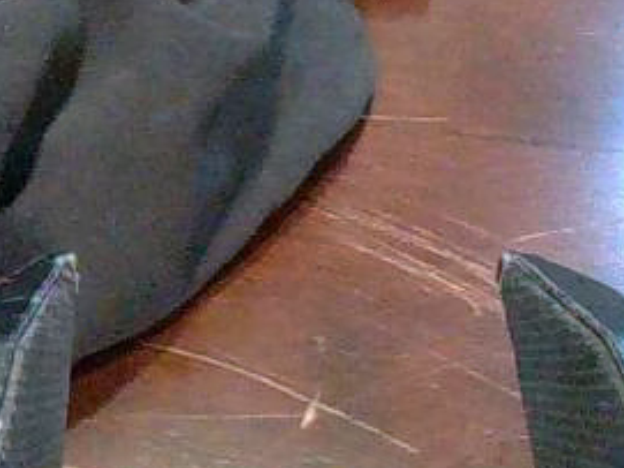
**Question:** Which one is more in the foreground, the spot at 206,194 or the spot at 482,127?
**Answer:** The spot at 206,194.

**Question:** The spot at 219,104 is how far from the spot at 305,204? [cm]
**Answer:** 5.1 cm.

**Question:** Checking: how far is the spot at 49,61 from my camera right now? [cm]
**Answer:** 21.3 cm.

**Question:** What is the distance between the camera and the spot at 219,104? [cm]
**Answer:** 23.7 cm.

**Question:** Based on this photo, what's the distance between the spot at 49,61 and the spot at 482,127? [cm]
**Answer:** 14.8 cm.

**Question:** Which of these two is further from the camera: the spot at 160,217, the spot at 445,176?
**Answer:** The spot at 445,176.

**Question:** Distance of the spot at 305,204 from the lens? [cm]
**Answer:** 27.7 cm.

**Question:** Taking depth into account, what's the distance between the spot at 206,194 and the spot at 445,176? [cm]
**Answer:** 8.5 cm.

